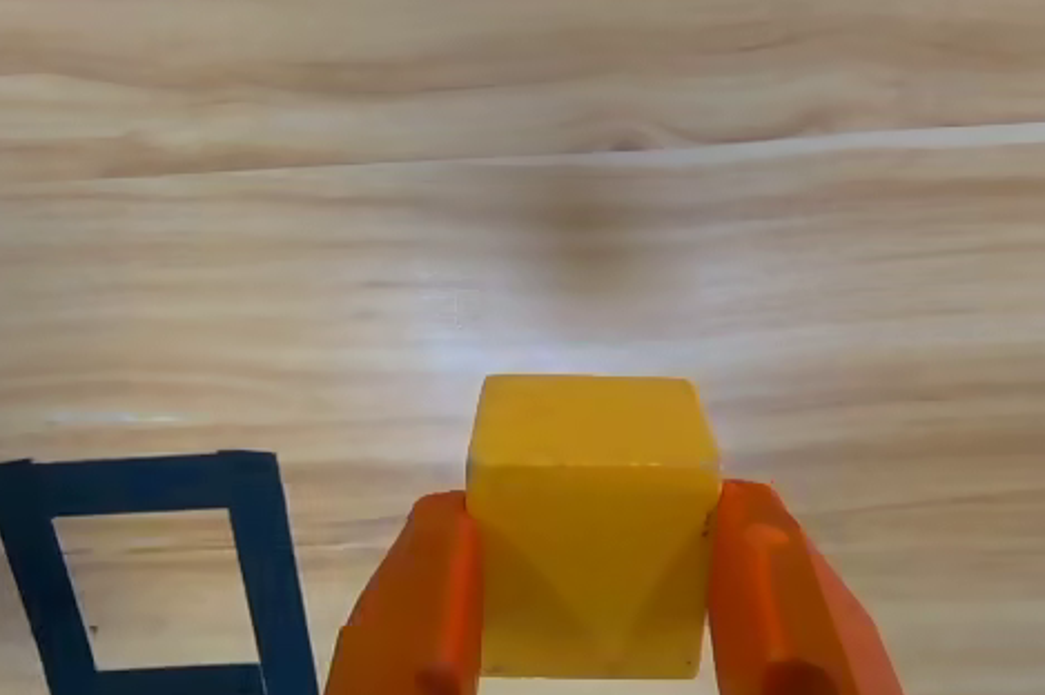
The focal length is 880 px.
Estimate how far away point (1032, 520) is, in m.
0.29
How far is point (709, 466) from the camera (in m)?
0.13
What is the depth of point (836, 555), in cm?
29.6
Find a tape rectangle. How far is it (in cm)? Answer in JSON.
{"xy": [268, 582], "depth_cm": 30.4}
